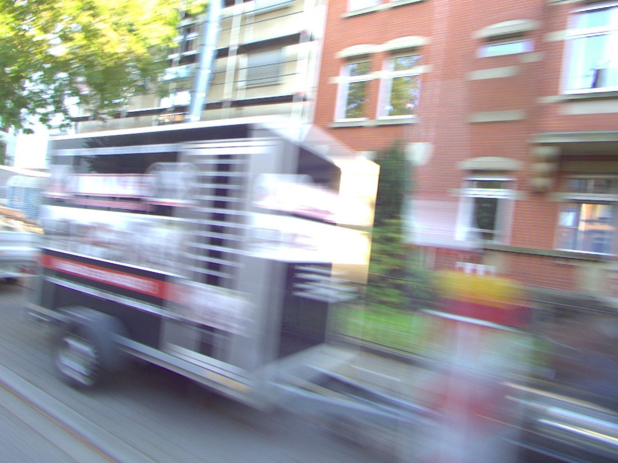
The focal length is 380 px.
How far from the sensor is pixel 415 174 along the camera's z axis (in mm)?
11369

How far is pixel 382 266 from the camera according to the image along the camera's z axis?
9.26 meters

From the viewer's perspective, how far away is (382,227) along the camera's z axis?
31.6 ft

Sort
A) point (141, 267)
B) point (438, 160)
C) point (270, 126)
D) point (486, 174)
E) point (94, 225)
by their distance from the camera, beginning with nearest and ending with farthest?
1. point (438, 160)
2. point (270, 126)
3. point (141, 267)
4. point (94, 225)
5. point (486, 174)

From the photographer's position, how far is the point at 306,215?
300 cm

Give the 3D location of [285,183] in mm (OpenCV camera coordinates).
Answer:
(-170, -333, 2755)

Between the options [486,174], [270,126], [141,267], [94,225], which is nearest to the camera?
[270,126]

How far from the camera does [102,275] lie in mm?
3418

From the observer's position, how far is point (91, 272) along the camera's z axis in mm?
3561

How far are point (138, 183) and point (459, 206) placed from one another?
31.2 feet

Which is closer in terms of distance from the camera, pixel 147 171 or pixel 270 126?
pixel 270 126

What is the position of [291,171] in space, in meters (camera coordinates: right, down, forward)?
(-0.13, -0.42, 2.78)

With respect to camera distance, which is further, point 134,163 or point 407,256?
point 407,256

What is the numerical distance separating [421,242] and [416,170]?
104 inches

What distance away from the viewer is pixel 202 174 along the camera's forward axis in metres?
2.86

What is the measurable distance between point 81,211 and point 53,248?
61 cm

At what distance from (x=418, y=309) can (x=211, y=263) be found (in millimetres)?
7836

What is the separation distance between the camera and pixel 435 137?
238cm

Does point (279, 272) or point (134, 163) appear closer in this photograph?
point (279, 272)

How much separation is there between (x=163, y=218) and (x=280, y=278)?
1151 millimetres

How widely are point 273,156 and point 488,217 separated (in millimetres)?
14935

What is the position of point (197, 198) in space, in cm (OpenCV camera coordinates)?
(-85, -24, 286)

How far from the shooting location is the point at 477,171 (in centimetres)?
1097
